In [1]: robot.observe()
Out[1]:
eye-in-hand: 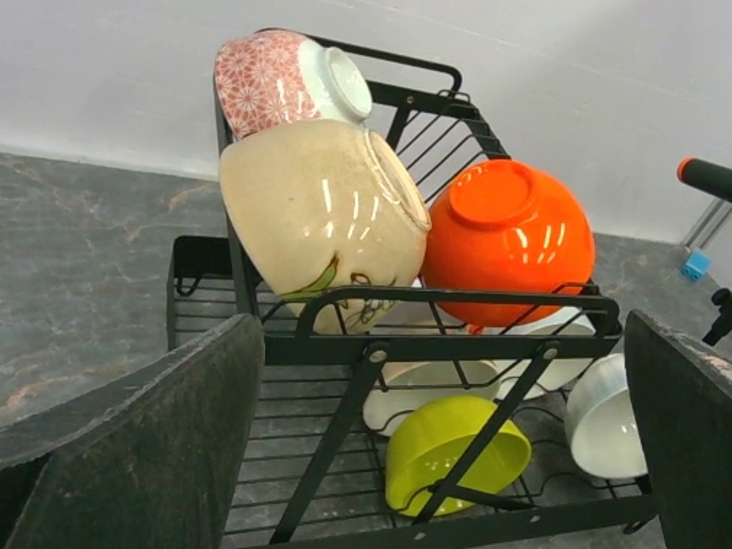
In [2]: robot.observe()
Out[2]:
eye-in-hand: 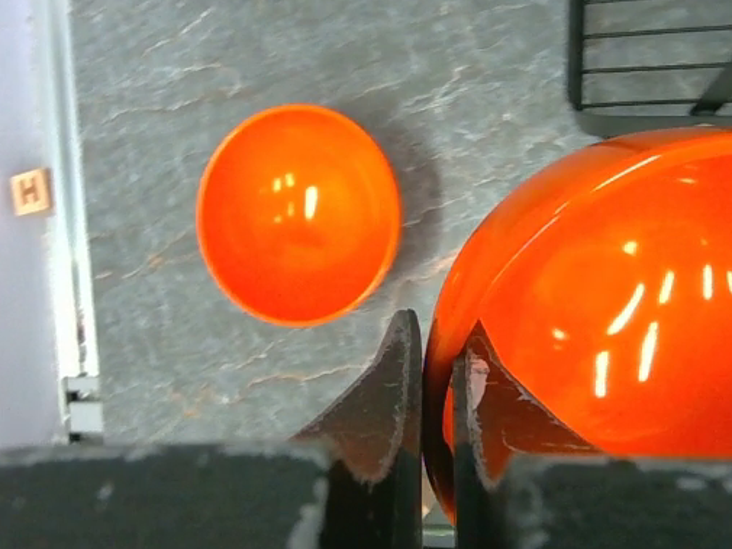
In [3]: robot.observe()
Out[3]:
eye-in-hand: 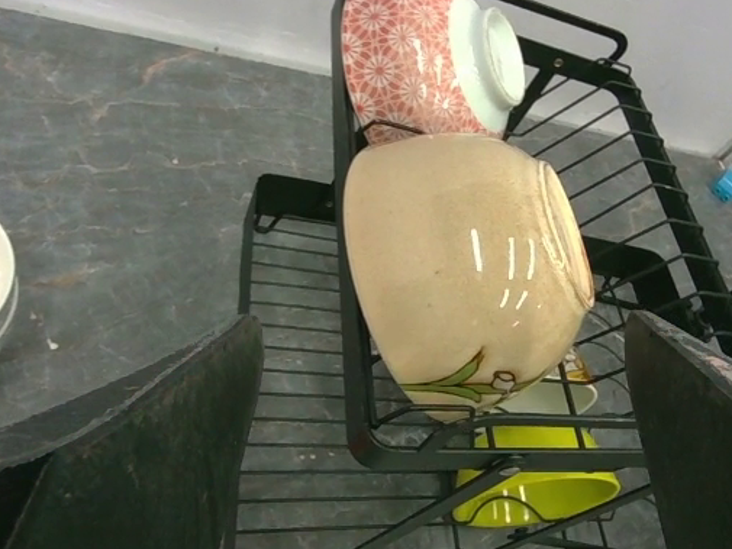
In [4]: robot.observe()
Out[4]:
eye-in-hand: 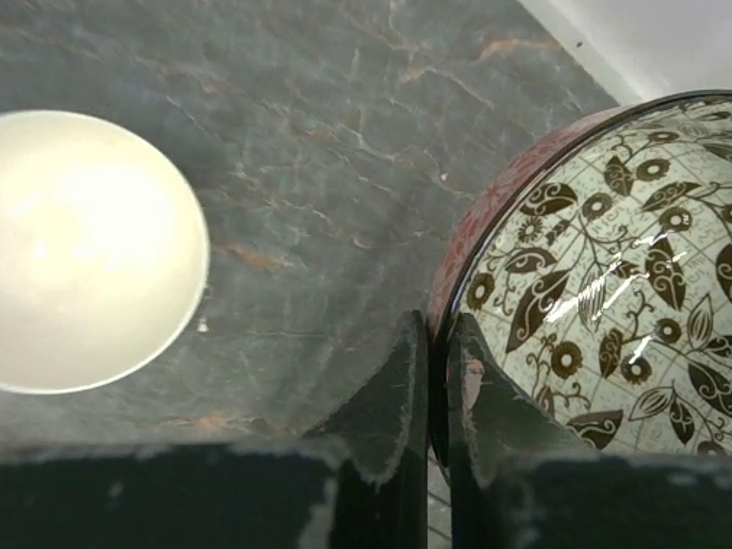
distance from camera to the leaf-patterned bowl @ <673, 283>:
18 cm.
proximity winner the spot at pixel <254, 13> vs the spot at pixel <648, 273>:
The spot at pixel <648, 273>.
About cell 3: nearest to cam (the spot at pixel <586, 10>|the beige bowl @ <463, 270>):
The beige bowl @ <463, 270>.
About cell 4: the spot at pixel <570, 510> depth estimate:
3 cm.
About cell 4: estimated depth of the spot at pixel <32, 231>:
28 cm.
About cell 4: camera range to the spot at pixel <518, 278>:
17 cm.
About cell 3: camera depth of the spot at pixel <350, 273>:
23 cm.
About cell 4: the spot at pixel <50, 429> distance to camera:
36 cm.
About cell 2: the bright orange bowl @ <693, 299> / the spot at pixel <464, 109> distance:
21 cm.
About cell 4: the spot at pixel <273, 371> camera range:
40 cm.
